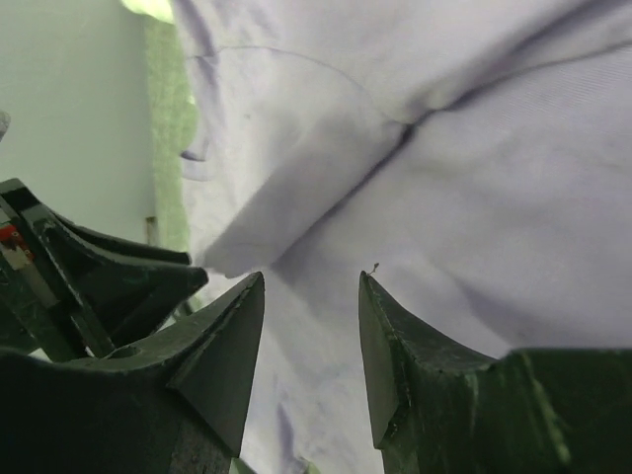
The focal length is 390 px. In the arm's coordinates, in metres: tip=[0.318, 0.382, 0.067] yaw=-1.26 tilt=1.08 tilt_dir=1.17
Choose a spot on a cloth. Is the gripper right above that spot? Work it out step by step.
Cloth: pixel (492, 217)
Going straight down, the gripper lands at: (402, 259)
Gap right in the picture ~ 0.042 m
Gap up in the picture ~ 0.027 m
Picture right, in the arm's axes = (cos(yaw), sin(yaw)) = (cos(-1.26), sin(-1.26)) = (0.306, -0.952)
Picture up, in the arm's axes = (-sin(yaw), cos(yaw)) = (0.952, 0.306)
Move = gap right * picture right + gap up * picture up = 0.042 * (0.306, -0.952) + 0.027 * (0.952, 0.306) = (0.039, -0.032) m
Goal = tip + move = (0.318, 0.382) + (0.039, -0.032) = (0.357, 0.350) m
Length of the move = sqrt(0.039**2 + (-0.032)**2) = 0.050 m
Lined up (within 0.02 m)? 0.050 >= 0.02, so no
